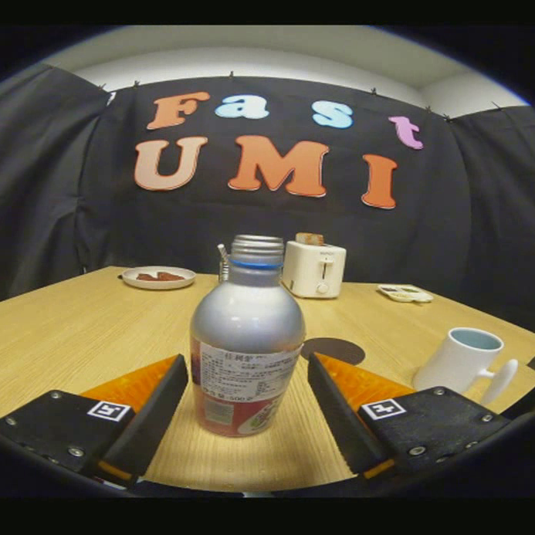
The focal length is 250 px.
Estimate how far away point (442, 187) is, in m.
0.785
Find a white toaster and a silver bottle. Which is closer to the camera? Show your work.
White toaster: pixel (313, 269), depth ≈ 58.8 cm
Silver bottle: pixel (247, 338), depth ≈ 13.0 cm
Comparison: 13.0 < 58.8
Answer: silver bottle
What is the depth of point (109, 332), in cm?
33.4
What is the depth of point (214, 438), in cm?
16.5
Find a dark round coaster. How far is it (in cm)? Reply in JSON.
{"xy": [336, 349], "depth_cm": 33.7}
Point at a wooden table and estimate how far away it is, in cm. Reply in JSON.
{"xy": [65, 331], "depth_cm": 30.7}
